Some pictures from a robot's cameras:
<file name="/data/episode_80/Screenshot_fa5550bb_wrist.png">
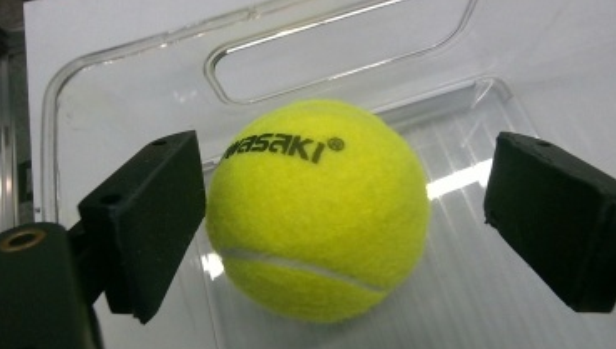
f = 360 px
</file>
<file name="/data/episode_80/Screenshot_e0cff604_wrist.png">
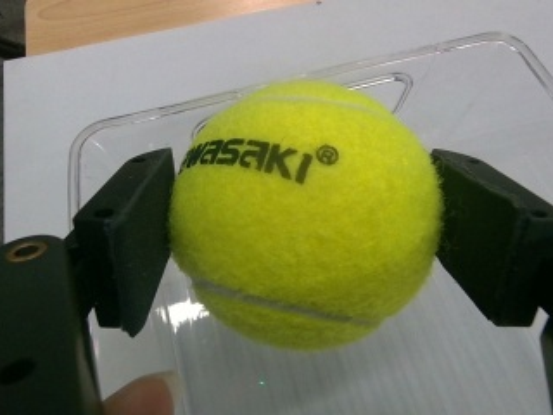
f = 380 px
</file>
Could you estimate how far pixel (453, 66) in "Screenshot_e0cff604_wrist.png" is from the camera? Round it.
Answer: 22 cm
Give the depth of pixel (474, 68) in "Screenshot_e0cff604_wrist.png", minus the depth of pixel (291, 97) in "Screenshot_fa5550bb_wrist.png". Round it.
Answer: 5 cm
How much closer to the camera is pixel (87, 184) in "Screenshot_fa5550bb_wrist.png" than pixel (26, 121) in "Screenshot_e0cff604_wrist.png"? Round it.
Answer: 4 cm
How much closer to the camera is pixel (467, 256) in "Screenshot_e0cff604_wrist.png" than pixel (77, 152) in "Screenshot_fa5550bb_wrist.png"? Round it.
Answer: 8 cm
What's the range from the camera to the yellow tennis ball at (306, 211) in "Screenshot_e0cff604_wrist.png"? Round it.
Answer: 8 cm
